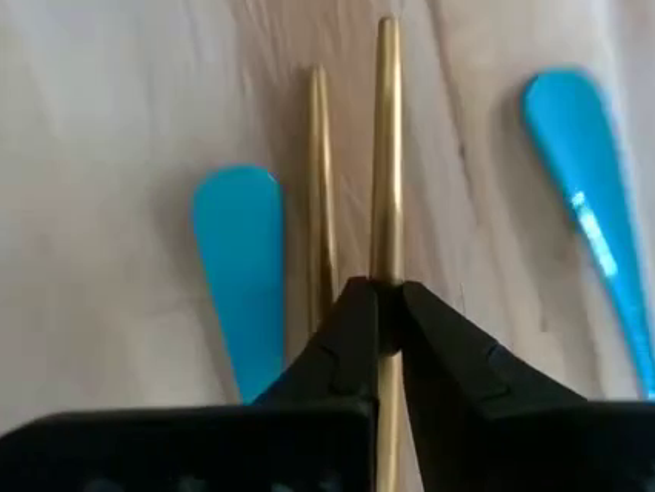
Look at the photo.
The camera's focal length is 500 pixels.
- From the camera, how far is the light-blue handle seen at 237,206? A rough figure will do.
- The depth is 11 centimetres.
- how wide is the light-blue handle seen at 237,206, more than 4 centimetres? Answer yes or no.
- no
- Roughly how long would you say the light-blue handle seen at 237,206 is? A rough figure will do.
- It measures roughly 6 centimetres.
